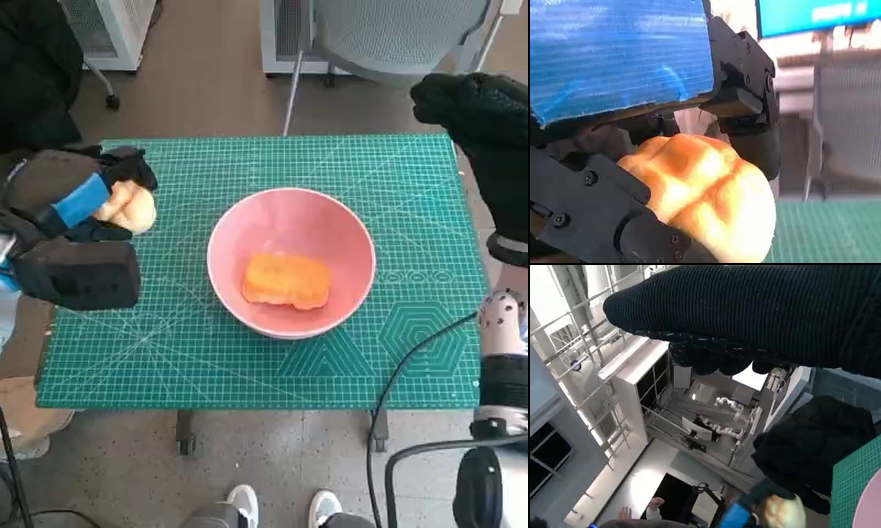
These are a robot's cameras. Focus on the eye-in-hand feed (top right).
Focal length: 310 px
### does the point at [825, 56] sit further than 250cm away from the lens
no

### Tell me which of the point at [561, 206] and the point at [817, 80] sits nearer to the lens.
the point at [561, 206]

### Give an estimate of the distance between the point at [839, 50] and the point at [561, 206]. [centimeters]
133.1cm

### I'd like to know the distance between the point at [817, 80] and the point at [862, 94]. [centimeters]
12.9cm

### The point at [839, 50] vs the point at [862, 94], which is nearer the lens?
the point at [862, 94]

